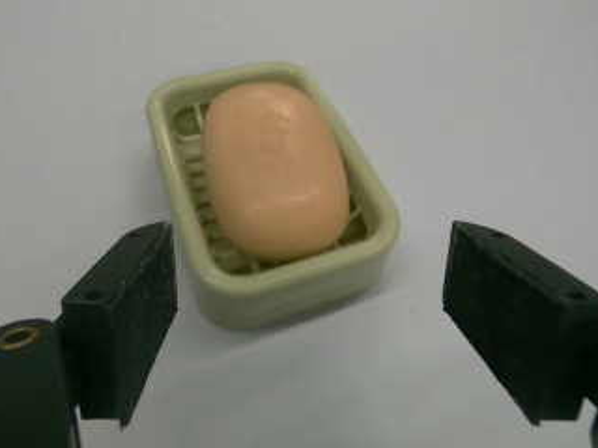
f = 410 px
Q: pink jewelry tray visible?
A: No
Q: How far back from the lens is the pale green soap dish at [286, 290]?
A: 149 mm
